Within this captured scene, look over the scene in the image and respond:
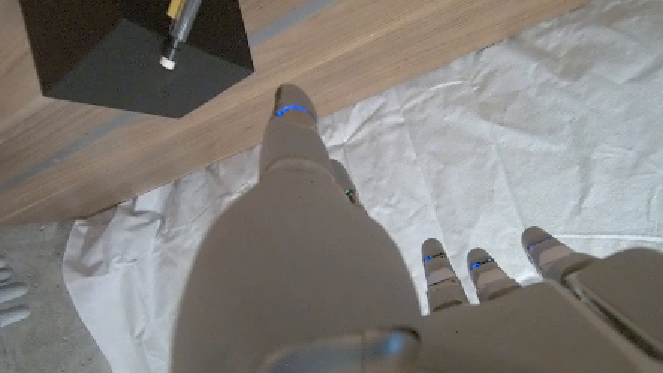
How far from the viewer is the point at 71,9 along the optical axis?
198 millimetres

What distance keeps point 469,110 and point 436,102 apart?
0.173ft

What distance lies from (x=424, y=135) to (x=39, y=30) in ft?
1.480

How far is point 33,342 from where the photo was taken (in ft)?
2.394

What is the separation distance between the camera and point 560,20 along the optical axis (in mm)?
462

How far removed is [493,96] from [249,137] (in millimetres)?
406

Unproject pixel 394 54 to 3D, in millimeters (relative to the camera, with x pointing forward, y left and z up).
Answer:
(456, -86, 159)

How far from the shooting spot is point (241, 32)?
0.249 m

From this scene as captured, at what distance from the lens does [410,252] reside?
1.754 ft

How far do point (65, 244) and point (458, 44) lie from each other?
36.84 inches

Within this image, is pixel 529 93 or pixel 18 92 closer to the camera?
pixel 18 92

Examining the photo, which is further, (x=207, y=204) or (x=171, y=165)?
(x=207, y=204)

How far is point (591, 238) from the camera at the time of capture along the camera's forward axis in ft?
1.382

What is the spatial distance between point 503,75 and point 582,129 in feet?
0.428

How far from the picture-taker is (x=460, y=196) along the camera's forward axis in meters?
0.505

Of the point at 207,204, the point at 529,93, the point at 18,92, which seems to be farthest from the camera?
the point at 207,204

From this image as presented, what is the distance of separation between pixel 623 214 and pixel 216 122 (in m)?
0.581

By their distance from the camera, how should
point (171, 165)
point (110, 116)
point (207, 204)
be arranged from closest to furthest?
point (110, 116), point (171, 165), point (207, 204)

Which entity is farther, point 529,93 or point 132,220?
point 132,220

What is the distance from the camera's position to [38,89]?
1.132 ft

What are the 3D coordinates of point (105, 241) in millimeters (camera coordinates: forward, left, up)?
(786, 501, -119)

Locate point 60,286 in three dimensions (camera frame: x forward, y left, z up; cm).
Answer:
(80.3, 61.5, -21.6)

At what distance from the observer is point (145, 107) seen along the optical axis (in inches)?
10.07
